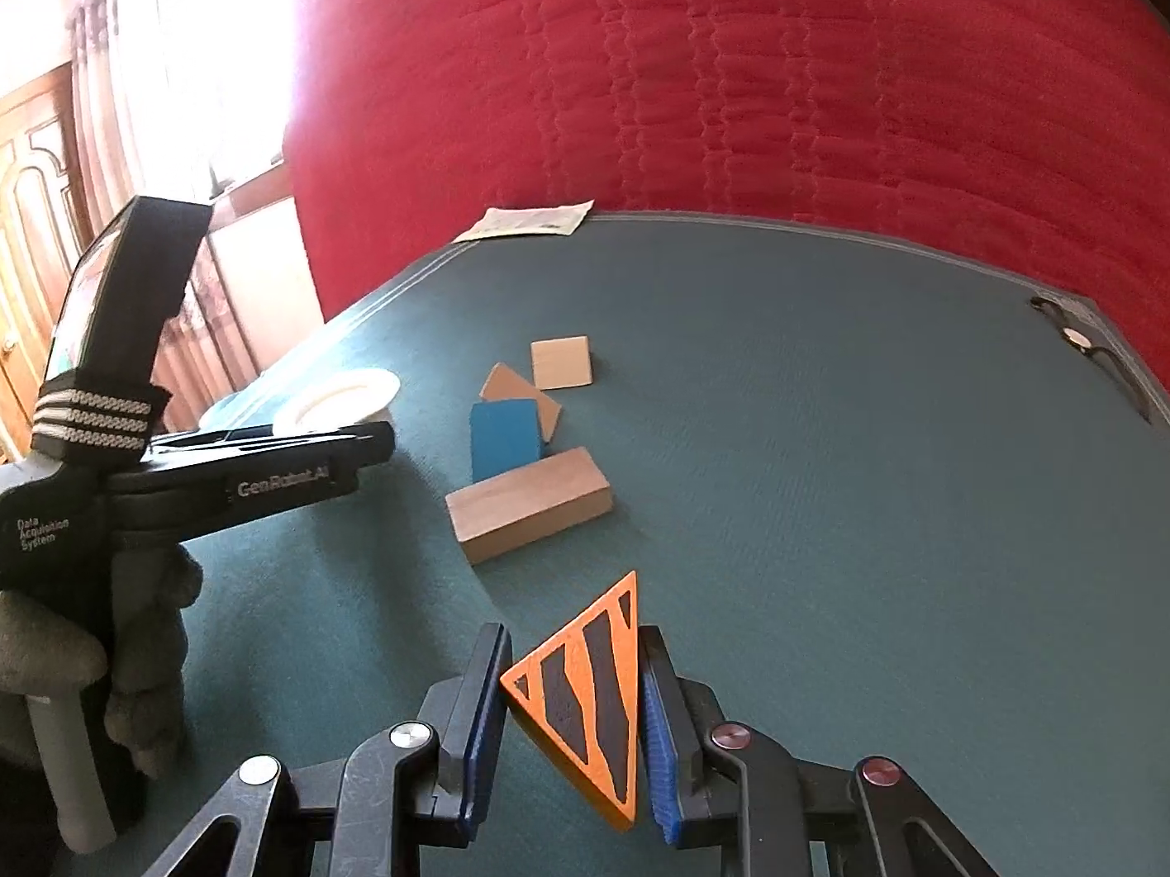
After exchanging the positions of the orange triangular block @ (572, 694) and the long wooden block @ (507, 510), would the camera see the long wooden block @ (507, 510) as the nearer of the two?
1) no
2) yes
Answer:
2
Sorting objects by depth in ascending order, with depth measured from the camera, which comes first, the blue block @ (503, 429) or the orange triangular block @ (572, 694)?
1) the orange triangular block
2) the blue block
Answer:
1
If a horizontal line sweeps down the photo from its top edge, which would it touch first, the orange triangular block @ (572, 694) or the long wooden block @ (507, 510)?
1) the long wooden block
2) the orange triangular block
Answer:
1
